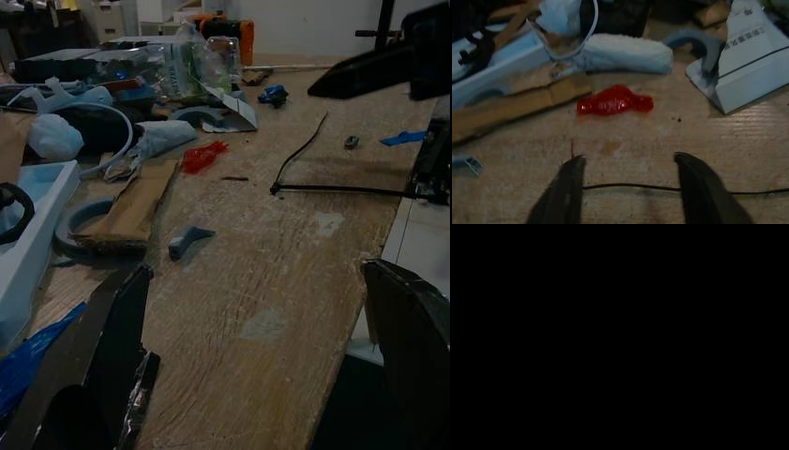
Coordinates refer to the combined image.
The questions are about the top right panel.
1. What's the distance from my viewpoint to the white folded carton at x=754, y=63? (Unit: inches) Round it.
7 in
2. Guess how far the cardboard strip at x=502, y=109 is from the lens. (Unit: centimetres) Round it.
22 cm
